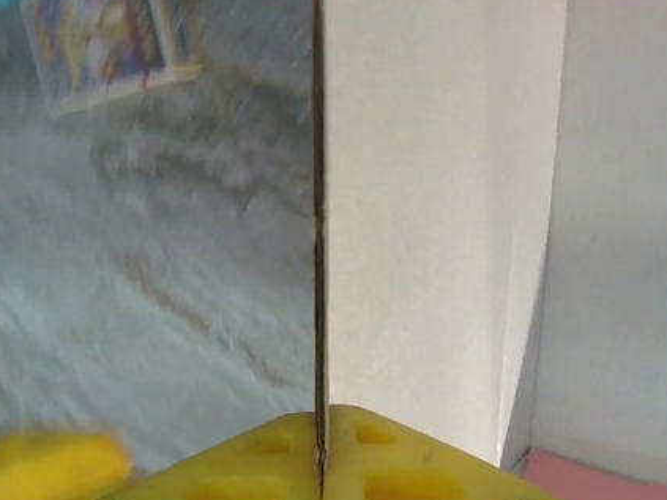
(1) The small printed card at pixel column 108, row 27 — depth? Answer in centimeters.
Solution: 27.5 cm
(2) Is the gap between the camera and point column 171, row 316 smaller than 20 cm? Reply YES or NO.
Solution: NO
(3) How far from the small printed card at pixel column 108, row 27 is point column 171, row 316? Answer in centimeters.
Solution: 15.3 cm
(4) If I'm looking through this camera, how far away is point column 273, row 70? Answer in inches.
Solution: 10.4 in
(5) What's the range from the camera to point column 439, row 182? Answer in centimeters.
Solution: 15.9 cm
